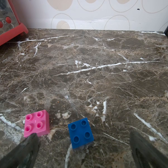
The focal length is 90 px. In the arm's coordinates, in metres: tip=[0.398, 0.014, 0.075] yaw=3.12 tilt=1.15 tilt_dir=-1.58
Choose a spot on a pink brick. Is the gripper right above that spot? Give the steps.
Pink brick: at (37, 123)
Going straight down, the gripper lands at: (84, 145)
Offset right in the image: about -0.073 m
Offset up in the image: about 0.024 m
Image right, in the arm's axes = (cos(yaw), sin(yaw)) = (cos(3.12), sin(3.12)) = (-1.000, 0.022)
Image up, in the arm's axes = (-sin(yaw), cos(yaw)) = (-0.022, -1.000)
Move = offset right * image right + offset up * image up = -0.073 * (-1.000, 0.022) + 0.024 * (-0.022, -1.000) = (0.072, -0.026) m
New position = tip + move = (0.398, 0.014) + (0.072, -0.026) = (0.470, -0.012) m
Length of the move = sqrt(0.072^2 + (-0.026)^2) = 0.077 m
Lined up (within 0.02 m)? 0.077 >= 0.02, so no
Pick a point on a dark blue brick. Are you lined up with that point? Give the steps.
Dark blue brick: at (80, 133)
Going straight down, the gripper lands at: (84, 145)
Offset right in the image: about -0.006 m
Offset up in the image: about 0.013 m
Image right, in the arm's axes = (cos(yaw), sin(yaw)) = (cos(3.12), sin(3.12)) = (-1.000, 0.022)
Image up, in the arm's axes = (-sin(yaw), cos(yaw)) = (-0.022, -1.000)
Move = offset right * image right + offset up * image up = -0.006 * (-1.000, 0.022) + 0.013 * (-0.022, -1.000) = (0.006, -0.013) m
New position = tip + move = (0.398, 0.014) + (0.006, -0.013) = (0.404, 0.001) m
Length of the move = sqrt(0.006^2 + (-0.013)^2) = 0.014 m
Lined up (within 0.02 m)? 0.014 < 0.02, so yes
